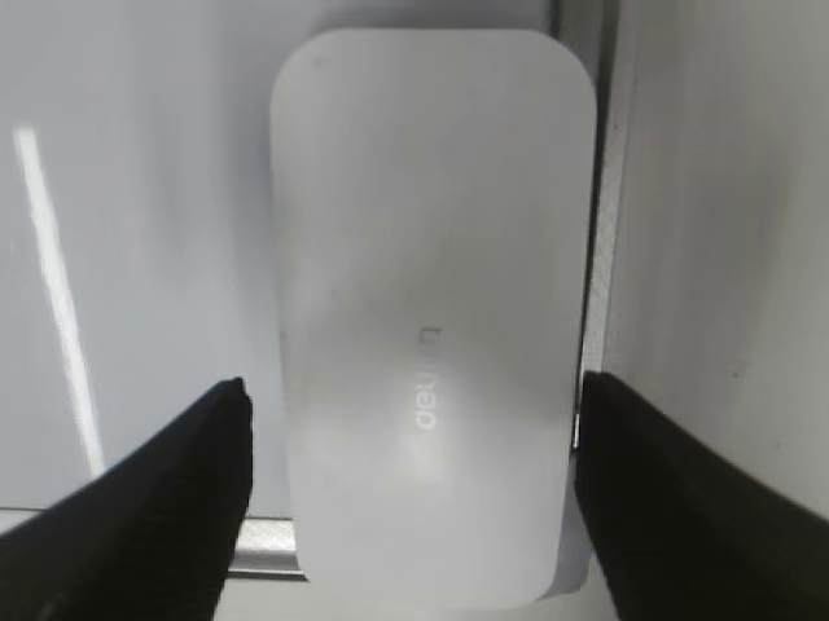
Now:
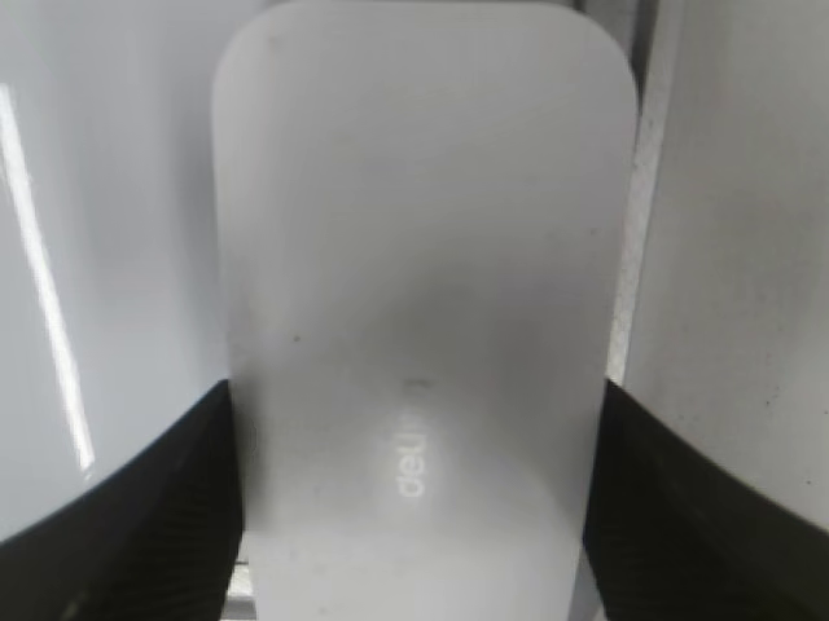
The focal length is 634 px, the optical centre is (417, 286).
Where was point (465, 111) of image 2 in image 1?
[466, 115]
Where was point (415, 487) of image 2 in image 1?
[428, 419]
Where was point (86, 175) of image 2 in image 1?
[164, 175]
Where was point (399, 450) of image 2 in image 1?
[415, 387]
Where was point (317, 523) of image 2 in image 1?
[349, 451]
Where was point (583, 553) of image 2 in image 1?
[568, 481]
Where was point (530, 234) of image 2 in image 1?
[517, 210]
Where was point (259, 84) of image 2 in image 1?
[310, 97]
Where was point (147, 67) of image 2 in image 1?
[217, 89]
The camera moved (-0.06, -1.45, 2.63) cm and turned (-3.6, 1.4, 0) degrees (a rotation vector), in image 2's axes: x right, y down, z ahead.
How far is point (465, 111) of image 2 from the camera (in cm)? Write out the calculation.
In image 1: (466, 115)
Lens distortion: small
With the camera's turn undone = (466, 115) rotated by (3.6, -1.4, 0) degrees = (451, 72)
Disparity in y = 72 - 111 = -39 px
Pixels from centre = 72 - 286 = -214 px
Depth = (focal length · move down - pixels from centre · move ahead) / disparity = (634 · (-1.45) - (-214) · 2.63) / (-39) = (-919.3 - (-562.82)) / (-39) = -356.48 / (-39) = 9.1 cm
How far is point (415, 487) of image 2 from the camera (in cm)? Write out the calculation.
In image 1: (428, 419)
Lens distortion: small
With the camera's turn undone = (428, 419) rotated by (3.6, -1.4, 0) degrees = (412, 378)
Disparity in y = 378 - 487 = -109 px
Pixels from centre = 378 - 286 = 92 px
Depth = (focal length · move down - pixels from centre · move ahead) / disparity = (634 · (-1.45) - 92 · 2.63) / (-109) = (-919.3 - 241.96) / (-109) = -1161.26 / (-109) = 10.7 cm
